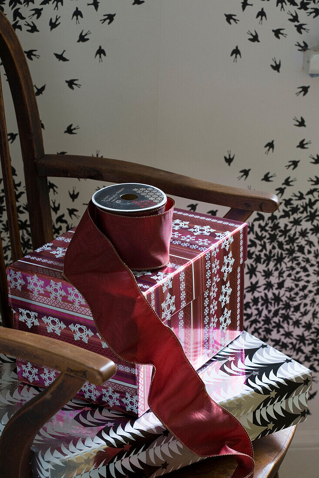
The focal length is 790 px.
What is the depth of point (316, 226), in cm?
135.9
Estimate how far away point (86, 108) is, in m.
1.260
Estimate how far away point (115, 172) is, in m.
1.077
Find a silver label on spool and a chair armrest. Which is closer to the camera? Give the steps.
Silver label on spool: pixel (129, 197), depth ≈ 91.3 cm
Chair armrest: pixel (156, 179), depth ≈ 106.5 cm
Depths: 91.3 < 106.5
Closer to the camera: silver label on spool
